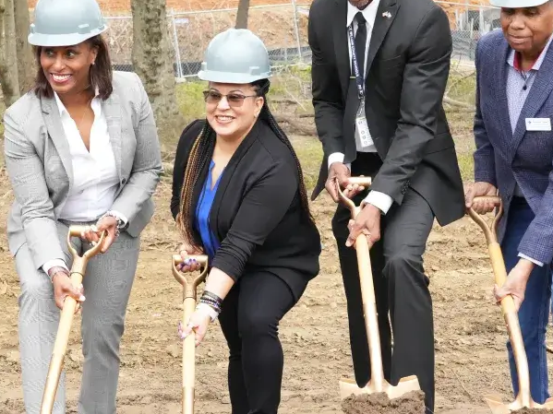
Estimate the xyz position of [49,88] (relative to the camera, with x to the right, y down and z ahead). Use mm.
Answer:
(-973, -510, 4898)

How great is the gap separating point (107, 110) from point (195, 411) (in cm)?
211

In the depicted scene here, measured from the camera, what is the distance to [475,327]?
7743 mm

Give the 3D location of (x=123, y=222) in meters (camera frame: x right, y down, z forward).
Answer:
(-0.66, 0.07, 4.92)

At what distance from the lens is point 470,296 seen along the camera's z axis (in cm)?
838

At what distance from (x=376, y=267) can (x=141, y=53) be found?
5769 millimetres

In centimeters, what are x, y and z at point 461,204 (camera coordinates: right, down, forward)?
(82, -1, 509)

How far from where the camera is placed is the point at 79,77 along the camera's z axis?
4.84 metres

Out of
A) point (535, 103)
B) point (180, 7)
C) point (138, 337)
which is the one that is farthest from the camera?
point (180, 7)

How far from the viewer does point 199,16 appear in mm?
27191

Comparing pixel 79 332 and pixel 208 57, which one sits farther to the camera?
pixel 79 332

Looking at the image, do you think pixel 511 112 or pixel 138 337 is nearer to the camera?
pixel 511 112

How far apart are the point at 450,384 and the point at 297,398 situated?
913mm

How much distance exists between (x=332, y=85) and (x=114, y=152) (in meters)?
1.04

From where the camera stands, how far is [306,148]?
1328 cm

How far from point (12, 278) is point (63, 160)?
3.88 metres

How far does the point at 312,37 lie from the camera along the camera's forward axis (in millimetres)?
5166

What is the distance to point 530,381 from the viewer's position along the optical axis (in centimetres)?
506

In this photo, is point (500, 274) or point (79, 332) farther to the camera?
point (79, 332)

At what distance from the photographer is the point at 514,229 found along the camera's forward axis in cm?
505

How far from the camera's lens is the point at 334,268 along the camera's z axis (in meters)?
8.88

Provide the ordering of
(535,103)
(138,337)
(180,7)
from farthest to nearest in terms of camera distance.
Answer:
1. (180,7)
2. (138,337)
3. (535,103)

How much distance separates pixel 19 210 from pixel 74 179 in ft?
0.92
